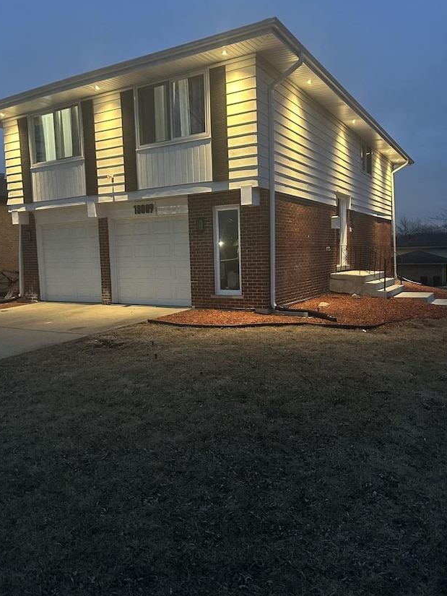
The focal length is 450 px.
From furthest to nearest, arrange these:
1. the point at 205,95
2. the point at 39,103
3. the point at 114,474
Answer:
the point at 39,103
the point at 205,95
the point at 114,474

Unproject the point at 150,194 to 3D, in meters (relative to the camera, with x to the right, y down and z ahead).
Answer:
(-1.64, -2.32, 10.13)

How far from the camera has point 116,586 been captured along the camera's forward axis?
1.99 m

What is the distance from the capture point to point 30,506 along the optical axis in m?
2.62

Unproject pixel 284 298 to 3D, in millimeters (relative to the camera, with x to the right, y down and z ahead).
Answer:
(1338, -1, 9842)

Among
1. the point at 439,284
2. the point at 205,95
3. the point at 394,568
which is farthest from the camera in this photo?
the point at 439,284

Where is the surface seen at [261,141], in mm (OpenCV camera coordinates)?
(740, -3076, 8877)

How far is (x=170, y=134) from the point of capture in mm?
9678

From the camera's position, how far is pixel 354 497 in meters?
2.66

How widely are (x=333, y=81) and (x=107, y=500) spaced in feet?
34.1

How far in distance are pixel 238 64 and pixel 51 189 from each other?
19.1 feet

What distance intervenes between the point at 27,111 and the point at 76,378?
30.6ft

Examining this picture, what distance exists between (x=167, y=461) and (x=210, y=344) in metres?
3.60

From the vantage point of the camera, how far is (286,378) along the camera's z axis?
4.97m

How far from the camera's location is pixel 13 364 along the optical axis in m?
5.87

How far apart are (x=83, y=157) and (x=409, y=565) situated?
10.9 meters

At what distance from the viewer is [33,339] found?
7.52m

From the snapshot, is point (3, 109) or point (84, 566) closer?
point (84, 566)

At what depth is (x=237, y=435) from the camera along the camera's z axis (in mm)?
3531

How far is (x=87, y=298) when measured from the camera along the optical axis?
1208cm

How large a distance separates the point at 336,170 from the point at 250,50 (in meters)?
5.59

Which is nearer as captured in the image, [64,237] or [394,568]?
[394,568]

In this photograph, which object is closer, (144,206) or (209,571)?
(209,571)
